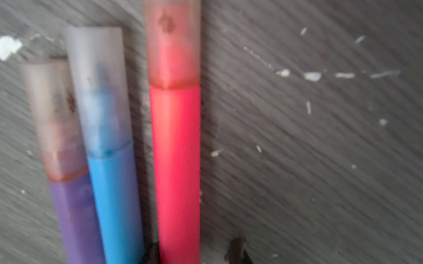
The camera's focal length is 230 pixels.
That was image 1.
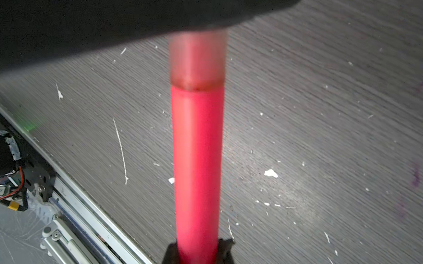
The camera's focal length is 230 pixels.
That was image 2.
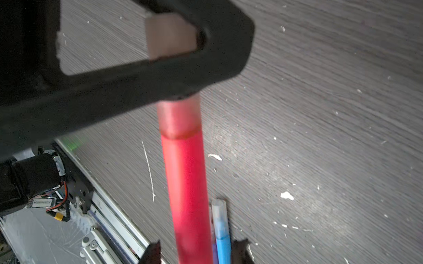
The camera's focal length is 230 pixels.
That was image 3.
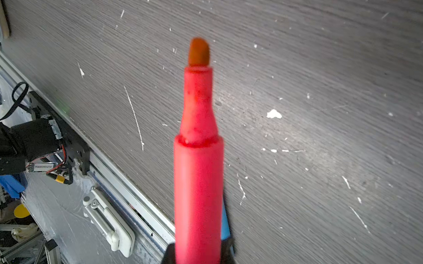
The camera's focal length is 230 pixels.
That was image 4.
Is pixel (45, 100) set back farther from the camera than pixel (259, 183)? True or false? True
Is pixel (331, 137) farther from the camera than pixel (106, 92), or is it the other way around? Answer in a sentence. Between pixel (331, 137) and pixel (106, 92), the greater distance from the camera belongs to pixel (106, 92).
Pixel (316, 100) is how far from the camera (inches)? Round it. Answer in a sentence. The camera sees pixel (316, 100) at a depth of 6 inches.
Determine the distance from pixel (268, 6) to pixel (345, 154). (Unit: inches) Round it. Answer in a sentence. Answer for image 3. The straight-line distance between pixel (268, 6) and pixel (345, 154) is 5 inches.
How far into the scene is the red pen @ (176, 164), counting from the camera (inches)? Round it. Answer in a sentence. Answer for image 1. As far as I can tell, the red pen @ (176, 164) is 3 inches from the camera.
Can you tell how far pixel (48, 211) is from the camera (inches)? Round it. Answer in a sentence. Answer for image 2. The z-distance from the camera to pixel (48, 211) is 14 inches.
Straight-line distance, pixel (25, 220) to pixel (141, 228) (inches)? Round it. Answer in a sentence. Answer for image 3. A straight line from pixel (25, 220) to pixel (141, 228) would be 19 inches long.
